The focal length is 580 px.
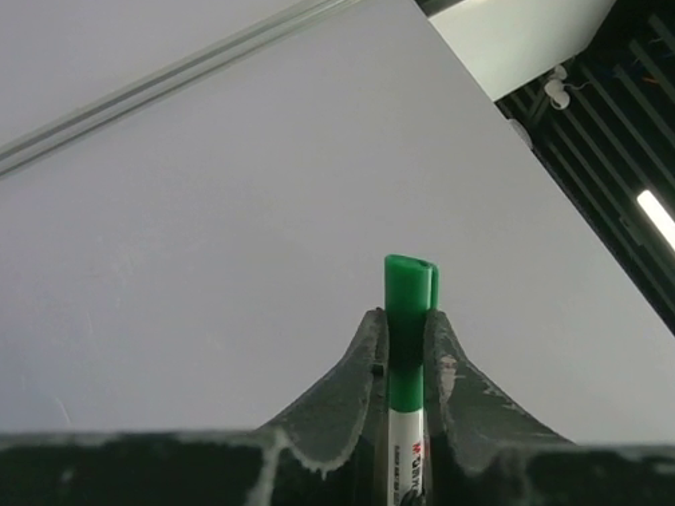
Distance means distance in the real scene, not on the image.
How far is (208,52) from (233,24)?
0.06 meters

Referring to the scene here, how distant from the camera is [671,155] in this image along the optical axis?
1.77m

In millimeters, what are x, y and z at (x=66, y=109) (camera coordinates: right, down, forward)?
(-379, -204, 873)

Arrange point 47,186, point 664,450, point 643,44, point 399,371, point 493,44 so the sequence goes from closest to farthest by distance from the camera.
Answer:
point 664,450 → point 399,371 → point 47,186 → point 493,44 → point 643,44

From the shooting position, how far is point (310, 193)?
857mm

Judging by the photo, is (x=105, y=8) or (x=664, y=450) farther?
(x=105, y=8)

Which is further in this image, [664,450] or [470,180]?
[470,180]

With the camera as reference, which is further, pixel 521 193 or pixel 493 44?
pixel 493 44

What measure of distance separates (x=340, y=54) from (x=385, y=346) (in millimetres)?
853

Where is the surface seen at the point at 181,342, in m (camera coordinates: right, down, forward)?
(-0.207, 0.120, 0.816)

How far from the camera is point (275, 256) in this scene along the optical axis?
0.84m

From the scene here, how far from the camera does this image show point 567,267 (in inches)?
31.23

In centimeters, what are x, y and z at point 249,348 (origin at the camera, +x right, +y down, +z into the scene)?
(-11.6, 13.0, 80.7)

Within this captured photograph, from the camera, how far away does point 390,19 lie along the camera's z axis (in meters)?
0.92

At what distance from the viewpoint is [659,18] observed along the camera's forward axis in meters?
1.56

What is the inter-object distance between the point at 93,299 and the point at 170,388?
166mm

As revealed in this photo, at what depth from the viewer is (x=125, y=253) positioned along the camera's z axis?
0.85 metres

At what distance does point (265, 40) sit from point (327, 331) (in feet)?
1.49

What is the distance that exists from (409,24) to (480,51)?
0.61m

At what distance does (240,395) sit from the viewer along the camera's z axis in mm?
792

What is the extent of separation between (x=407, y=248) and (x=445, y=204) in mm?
87

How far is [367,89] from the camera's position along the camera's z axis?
89.2cm

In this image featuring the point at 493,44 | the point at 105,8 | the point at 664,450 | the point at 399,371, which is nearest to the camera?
the point at 664,450
